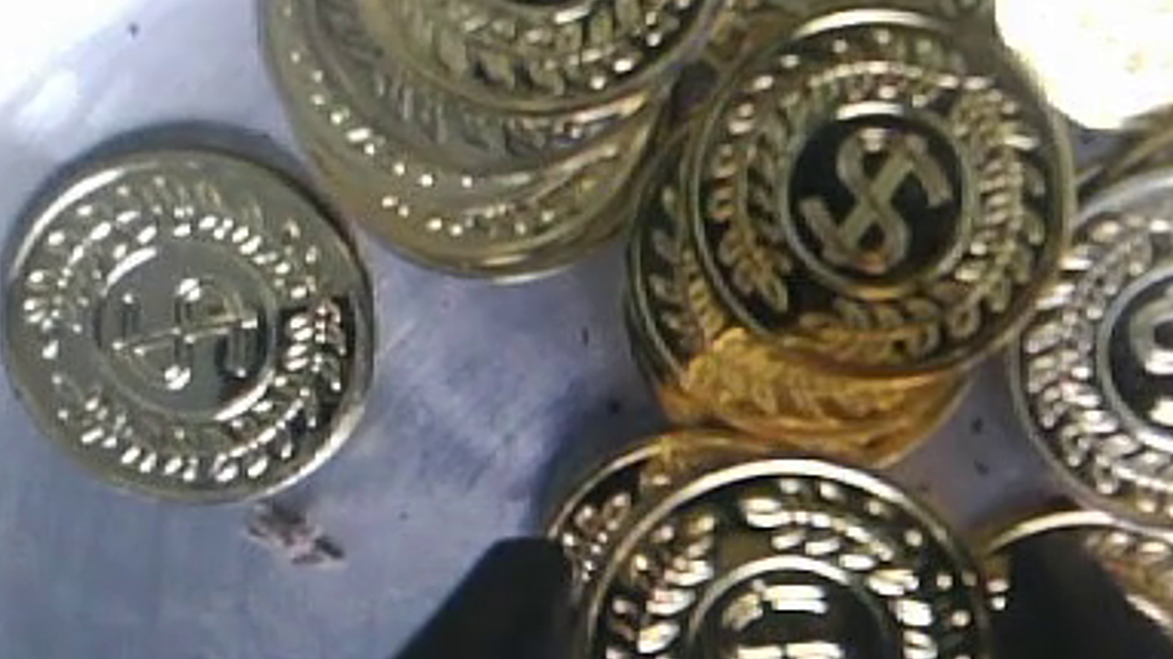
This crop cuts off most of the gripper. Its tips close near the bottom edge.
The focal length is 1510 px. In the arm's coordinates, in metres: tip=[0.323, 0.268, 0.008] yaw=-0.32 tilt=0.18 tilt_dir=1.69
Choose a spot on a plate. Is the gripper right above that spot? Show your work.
Plate: pixel (41, 651)
Where the gripper would land: (795, 656)
Gap right in the image: about -0.074 m
Gap up in the image: about -0.014 m
Image right, in the arm's axes = (cos(yaw), sin(yaw)) = (cos(-0.32), sin(-0.32)) = (0.949, -0.315)
Image up, in the arm's axes = (-sin(yaw), cos(yaw)) = (0.315, 0.949)
Move = gap right * image right + gap up * image up = -0.074 * (0.949, -0.315) + (-0.014) * (0.315, 0.949) = (-0.075, 0.010) m
Goal = tip + move = (0.323, 0.268) + (-0.075, 0.010) = (0.248, 0.278) m
Distance to move = sqrt((-0.075)^2 + 0.010^2) = 0.076 m
Lined up (within 0.02 m)? 0.076 >= 0.02, so no
